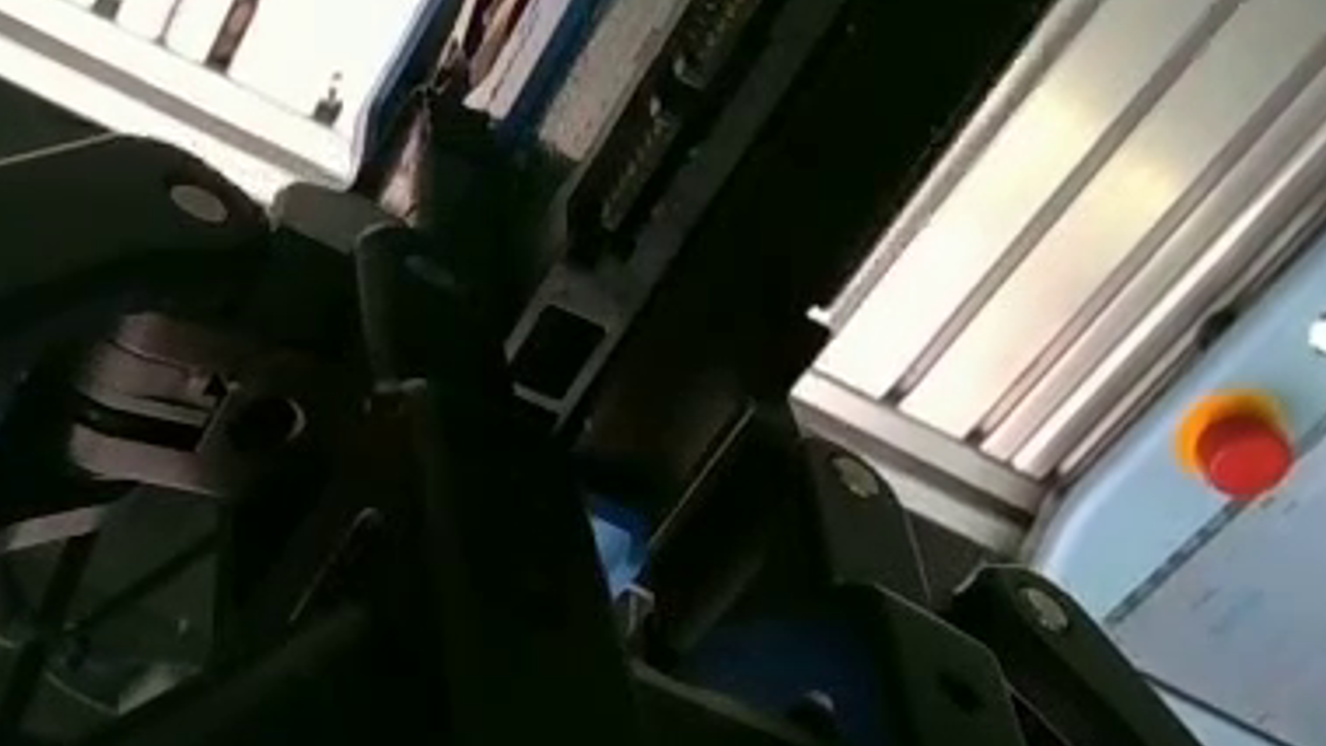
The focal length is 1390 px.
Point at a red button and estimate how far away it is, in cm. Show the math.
Location: (1240, 453)
Edges: (1211, 422), (1273, 484)
Apparent size = √((1273 - 1211)² + (484 - 422)²) = 88 px
Actual size ≈ 2.9 cm
Depth = focal length × actual size / apparent size = 1390 × 2.9 / 88 = 45.8 cm
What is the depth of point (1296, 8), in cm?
44.9
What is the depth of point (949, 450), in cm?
54.4
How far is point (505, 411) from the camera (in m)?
0.100
